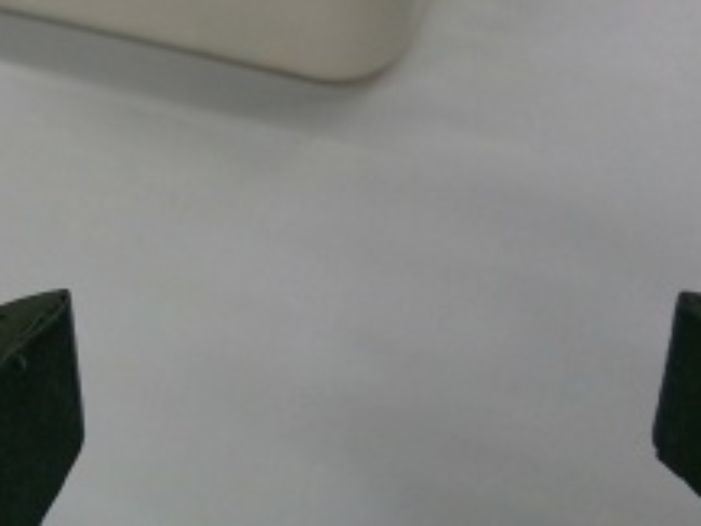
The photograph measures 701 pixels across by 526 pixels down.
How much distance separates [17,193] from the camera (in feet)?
0.613

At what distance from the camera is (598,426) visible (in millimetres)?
152

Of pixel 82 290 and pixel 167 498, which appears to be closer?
pixel 167 498

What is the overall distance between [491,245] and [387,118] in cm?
5.1

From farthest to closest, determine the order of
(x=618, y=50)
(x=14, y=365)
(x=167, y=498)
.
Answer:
(x=618, y=50) > (x=167, y=498) > (x=14, y=365)

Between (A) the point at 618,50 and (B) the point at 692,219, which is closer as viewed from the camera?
(B) the point at 692,219

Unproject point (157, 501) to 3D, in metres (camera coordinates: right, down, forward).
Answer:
(-0.040, 0.049, 0.141)

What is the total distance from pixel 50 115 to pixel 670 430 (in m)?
0.183

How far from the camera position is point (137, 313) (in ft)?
0.545

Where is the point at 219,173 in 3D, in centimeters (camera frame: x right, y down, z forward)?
(-3.6, -2.4, 19.2)

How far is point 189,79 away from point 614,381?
14.6cm

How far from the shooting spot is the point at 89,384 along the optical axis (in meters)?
0.155

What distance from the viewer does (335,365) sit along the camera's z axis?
0.523ft

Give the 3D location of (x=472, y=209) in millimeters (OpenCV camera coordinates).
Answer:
(31, -14, 186)

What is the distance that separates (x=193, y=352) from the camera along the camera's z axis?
0.161 meters

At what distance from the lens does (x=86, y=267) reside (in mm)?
173

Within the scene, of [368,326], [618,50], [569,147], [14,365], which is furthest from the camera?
[618,50]

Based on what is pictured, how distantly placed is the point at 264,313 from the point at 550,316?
0.220 feet

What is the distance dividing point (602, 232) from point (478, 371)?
0.172 feet

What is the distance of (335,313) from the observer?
16.7 centimetres

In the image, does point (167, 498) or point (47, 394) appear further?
point (167, 498)

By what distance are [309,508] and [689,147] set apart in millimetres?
142

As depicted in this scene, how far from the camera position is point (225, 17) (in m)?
0.195
